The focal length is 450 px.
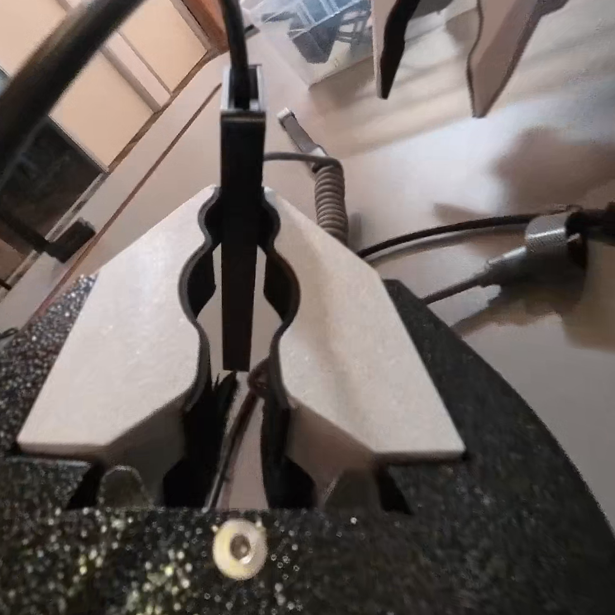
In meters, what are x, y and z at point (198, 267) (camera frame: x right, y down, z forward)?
(-0.025, -0.010, 0.098)

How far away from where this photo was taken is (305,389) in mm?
76

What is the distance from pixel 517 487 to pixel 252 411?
0.528 ft

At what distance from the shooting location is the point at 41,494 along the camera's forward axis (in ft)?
0.19

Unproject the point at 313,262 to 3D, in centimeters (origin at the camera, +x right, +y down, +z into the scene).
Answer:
(0.0, -1.1, 10.1)

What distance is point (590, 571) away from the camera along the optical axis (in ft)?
0.21

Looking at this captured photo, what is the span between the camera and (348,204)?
0.904 feet

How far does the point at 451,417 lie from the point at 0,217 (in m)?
2.17

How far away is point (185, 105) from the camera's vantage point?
0.67 m

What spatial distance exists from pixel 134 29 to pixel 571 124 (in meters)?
5.10

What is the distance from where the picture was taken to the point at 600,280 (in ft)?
0.57

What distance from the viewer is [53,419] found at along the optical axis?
65mm

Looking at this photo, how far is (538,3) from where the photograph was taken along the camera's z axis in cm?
17.6

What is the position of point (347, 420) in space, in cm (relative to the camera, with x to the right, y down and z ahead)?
(0.5, 1.6, 7.3)

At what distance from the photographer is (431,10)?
0.24 m
